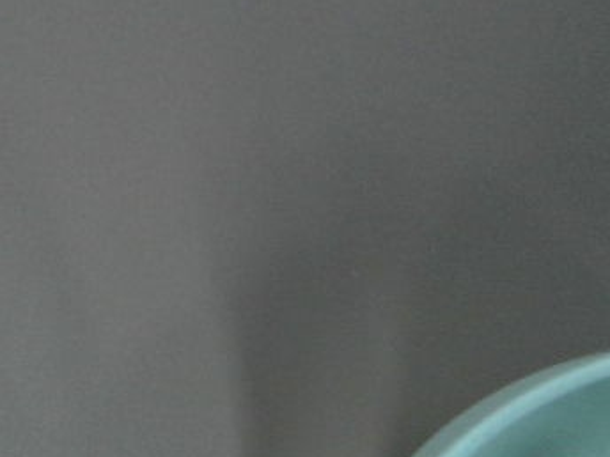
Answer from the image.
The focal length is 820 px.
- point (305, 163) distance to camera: 18.8 centimetres
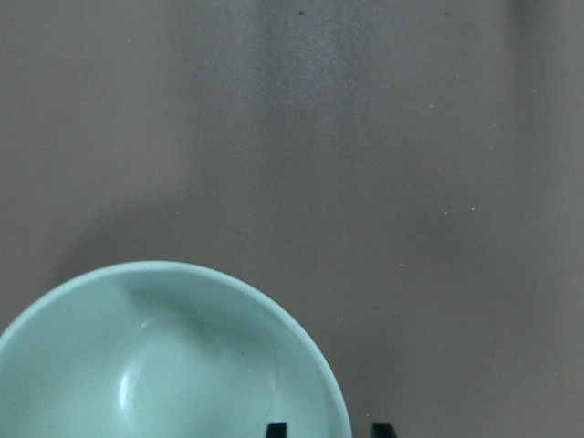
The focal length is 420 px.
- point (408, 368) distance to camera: 19.7 centimetres
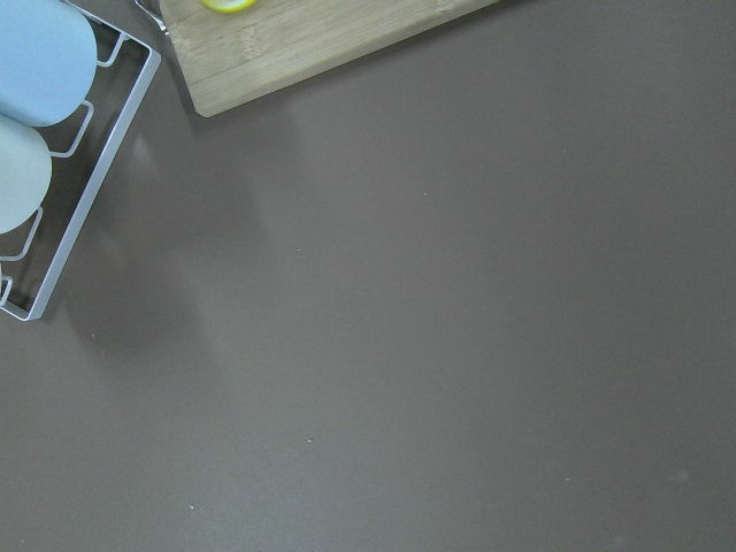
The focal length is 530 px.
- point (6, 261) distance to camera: 41.3 centimetres
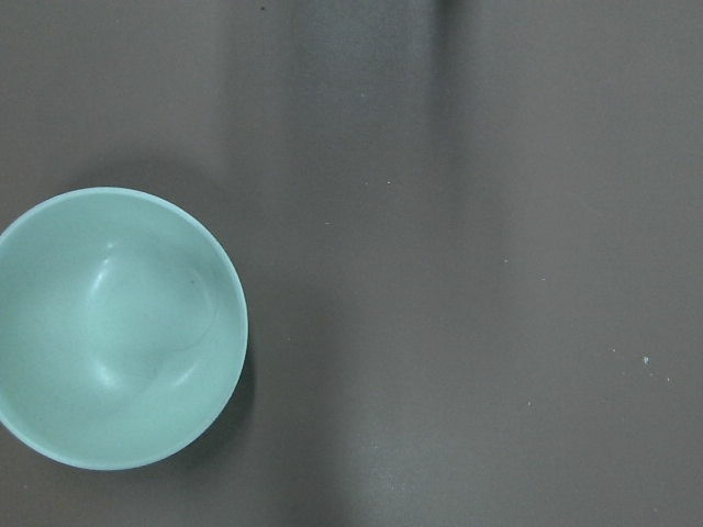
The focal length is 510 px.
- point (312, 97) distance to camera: 29.7 centimetres
